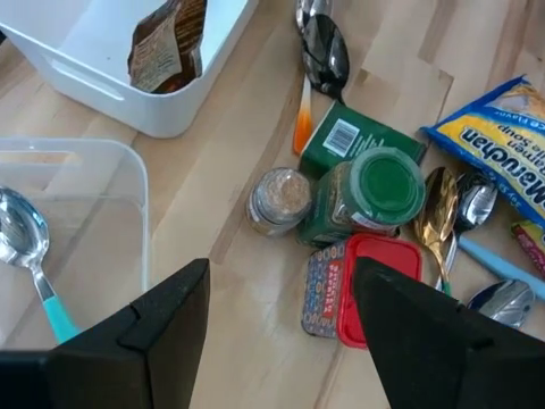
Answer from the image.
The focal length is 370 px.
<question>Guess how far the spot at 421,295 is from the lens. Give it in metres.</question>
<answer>0.080</answer>
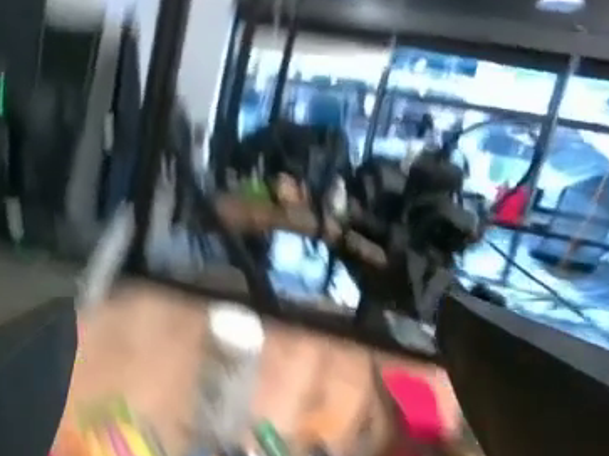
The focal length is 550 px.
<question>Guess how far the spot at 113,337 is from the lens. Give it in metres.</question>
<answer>0.606</answer>
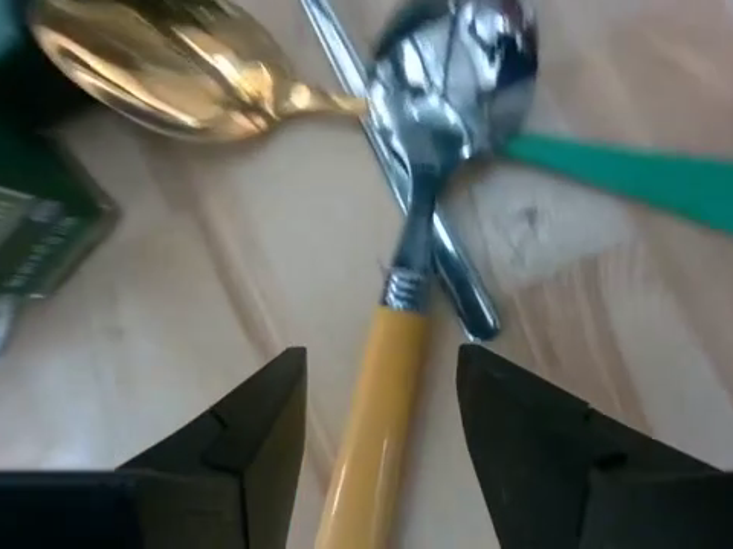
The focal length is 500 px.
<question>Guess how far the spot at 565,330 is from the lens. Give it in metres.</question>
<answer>0.125</answer>
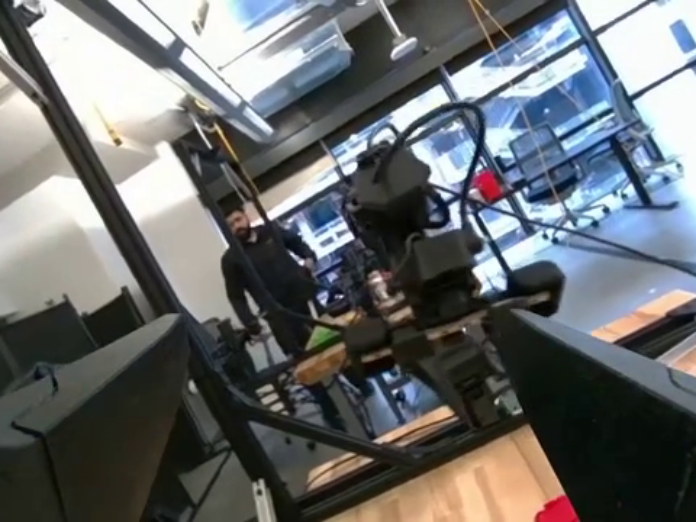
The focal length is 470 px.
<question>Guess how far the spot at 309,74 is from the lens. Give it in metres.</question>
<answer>4.300</answer>
